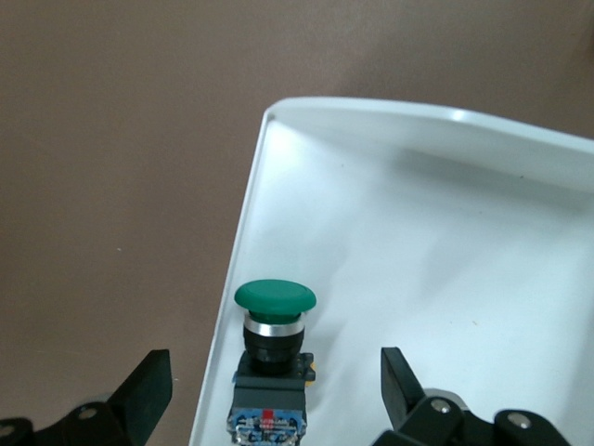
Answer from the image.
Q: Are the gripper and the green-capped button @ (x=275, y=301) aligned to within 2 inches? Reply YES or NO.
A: YES
